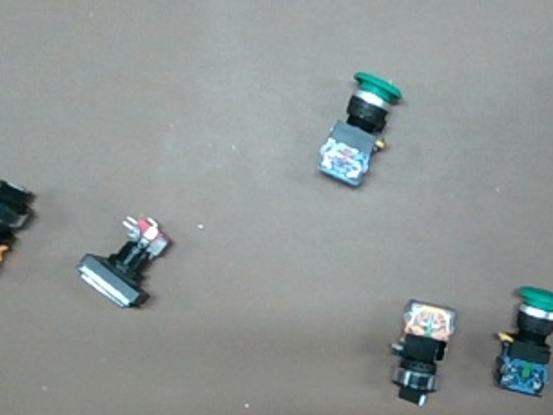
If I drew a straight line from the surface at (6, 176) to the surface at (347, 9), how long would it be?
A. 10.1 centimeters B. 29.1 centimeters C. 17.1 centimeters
B.
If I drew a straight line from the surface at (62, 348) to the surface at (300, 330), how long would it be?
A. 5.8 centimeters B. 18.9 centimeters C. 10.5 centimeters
B.
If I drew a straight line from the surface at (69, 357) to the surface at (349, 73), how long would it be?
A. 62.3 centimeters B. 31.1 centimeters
B.
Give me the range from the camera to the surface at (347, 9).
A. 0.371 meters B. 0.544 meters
B.
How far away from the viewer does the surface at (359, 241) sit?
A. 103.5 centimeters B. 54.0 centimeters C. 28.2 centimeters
B.
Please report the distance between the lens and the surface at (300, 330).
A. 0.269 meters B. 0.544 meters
B.
